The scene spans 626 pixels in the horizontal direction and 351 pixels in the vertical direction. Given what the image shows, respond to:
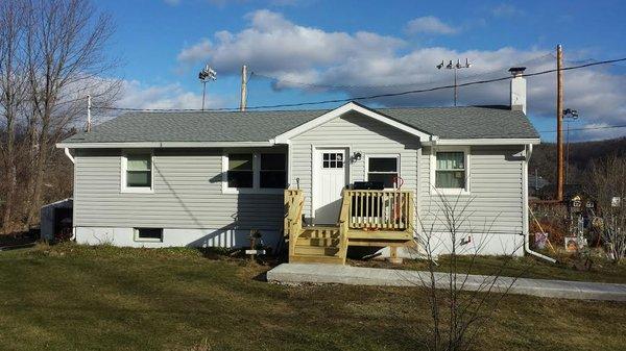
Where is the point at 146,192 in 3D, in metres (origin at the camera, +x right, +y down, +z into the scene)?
(-4.39, 0.44, 14.40)

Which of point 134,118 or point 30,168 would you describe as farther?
point 30,168

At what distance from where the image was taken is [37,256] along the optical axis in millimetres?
12594

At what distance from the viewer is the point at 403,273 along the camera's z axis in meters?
10.3

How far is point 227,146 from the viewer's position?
13617 mm

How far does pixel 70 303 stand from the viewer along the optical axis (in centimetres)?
796

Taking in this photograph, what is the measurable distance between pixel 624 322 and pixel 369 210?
563 cm

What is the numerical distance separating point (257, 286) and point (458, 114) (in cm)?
854

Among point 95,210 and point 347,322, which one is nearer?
point 347,322

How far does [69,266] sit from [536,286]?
9.03m

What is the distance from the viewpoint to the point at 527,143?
40.6ft

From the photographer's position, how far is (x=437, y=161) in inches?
522

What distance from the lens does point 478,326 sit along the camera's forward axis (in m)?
6.20

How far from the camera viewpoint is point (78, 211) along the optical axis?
14672mm

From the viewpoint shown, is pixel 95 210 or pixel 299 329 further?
pixel 95 210

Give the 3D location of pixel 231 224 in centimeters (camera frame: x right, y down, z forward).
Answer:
(-210, 125, 1398)

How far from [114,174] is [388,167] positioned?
7.27m

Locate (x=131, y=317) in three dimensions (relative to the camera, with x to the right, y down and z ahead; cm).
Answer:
(-239, 187, 720)

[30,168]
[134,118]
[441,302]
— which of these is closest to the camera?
[441,302]

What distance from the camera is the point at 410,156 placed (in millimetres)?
12633

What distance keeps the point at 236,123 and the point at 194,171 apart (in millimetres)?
2247

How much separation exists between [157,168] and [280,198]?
342 centimetres

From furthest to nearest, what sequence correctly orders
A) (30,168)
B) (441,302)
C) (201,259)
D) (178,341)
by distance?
1. (30,168)
2. (201,259)
3. (441,302)
4. (178,341)
